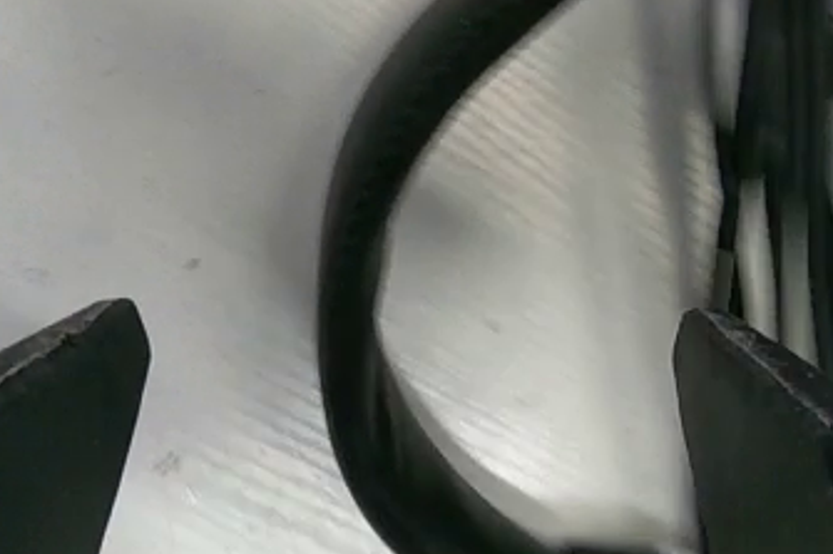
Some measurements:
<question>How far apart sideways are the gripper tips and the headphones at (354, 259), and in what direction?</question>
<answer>13 mm left</answer>
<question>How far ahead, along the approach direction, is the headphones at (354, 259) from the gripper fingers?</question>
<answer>around 39 mm</answer>
